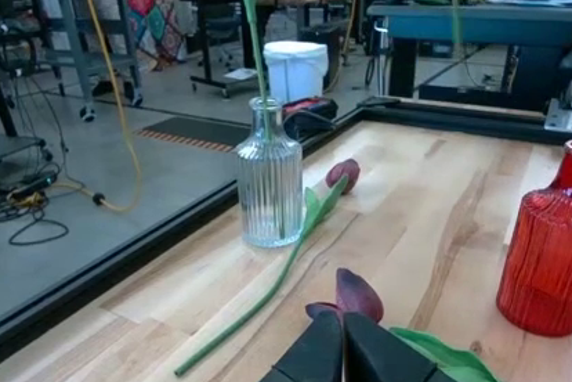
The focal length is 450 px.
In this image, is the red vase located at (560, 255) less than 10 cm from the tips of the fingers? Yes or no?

No.

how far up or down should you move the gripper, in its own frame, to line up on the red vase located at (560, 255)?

Down: 4.4 cm.

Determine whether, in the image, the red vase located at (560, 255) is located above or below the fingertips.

Above.

